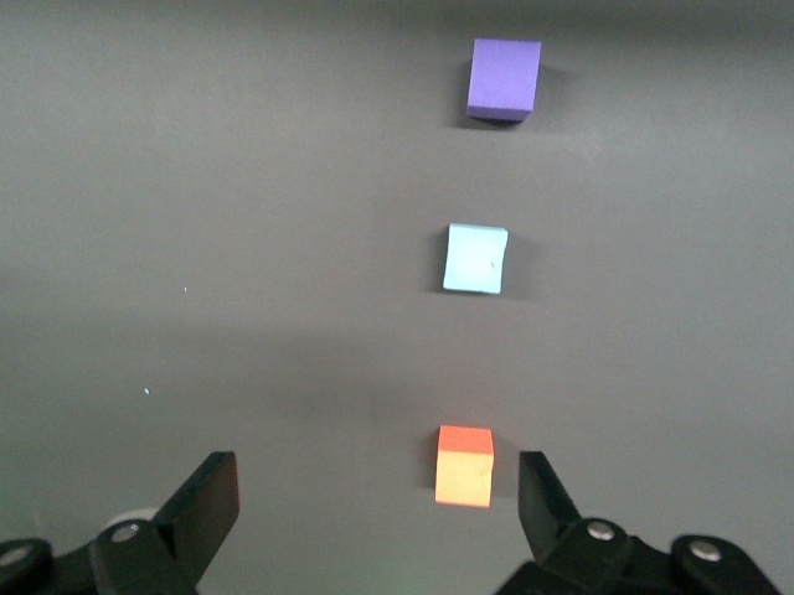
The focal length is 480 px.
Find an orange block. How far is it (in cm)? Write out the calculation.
Pixel: (464, 466)
Edge pixels: (461, 506), (468, 427)
Apparent size = sqrt((468 - 461)^2 + (506 - 427)^2) = 79 px
True size: about 8.7 cm
Depth = focal length * true size / apparent size = 480 * 8.7 / 79 = 52.9 cm
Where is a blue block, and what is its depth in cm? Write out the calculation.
Pixel: (477, 259)
Edge pixels: (471, 292), (479, 225)
Apparent size = sqrt((479 - 471)^2 + (292 - 225)^2) = 67 px
True size: about 7.0 cm
Depth = focal length * true size / apparent size = 480 * 7.0 / 67 = 50.1 cm
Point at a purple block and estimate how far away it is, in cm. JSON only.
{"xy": [504, 77], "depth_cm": 44.1}
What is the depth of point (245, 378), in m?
0.60
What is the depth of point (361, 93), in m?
0.52
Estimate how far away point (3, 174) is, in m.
0.59
